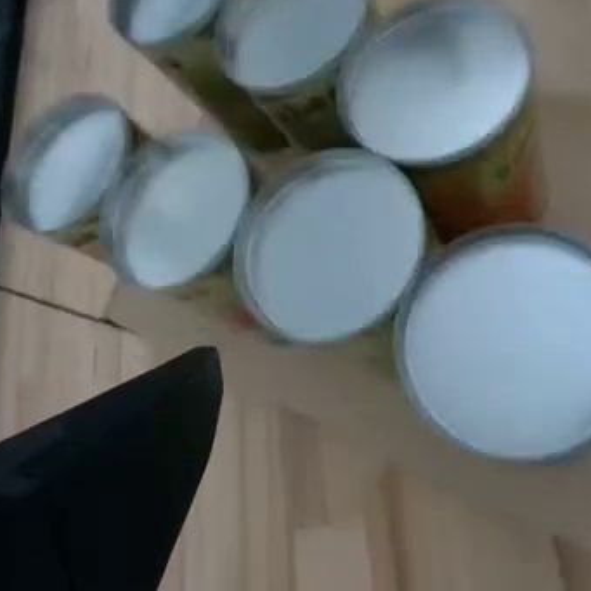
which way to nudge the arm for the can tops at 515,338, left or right right
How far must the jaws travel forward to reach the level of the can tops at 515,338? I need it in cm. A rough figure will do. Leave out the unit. 5
